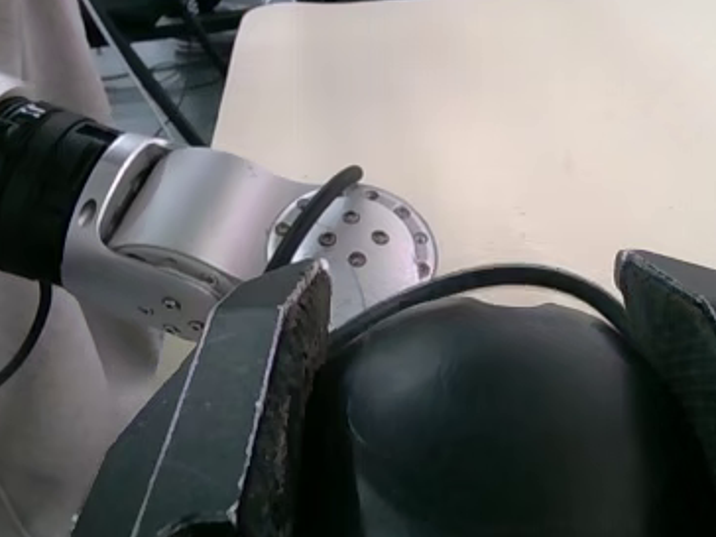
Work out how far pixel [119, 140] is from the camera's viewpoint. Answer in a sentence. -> It's about 25.3 centimetres away.
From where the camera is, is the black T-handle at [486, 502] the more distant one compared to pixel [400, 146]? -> no
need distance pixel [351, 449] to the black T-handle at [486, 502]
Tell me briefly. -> approx 1.4 centimetres
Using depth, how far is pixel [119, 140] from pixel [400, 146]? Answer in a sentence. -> They're about 23.3 centimetres apart.
